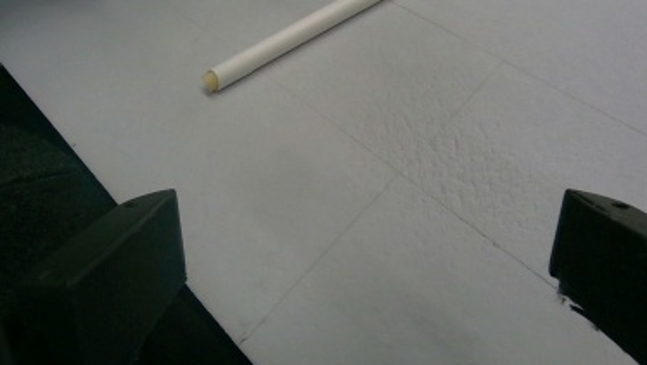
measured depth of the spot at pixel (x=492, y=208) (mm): 175
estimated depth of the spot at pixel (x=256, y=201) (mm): 193
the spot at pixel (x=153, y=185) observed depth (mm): 205
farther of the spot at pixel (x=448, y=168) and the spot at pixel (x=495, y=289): spot at pixel (x=448, y=168)
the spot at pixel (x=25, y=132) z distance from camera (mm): 236
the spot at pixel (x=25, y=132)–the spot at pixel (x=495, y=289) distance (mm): 282
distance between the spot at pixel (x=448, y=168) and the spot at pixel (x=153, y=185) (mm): 156
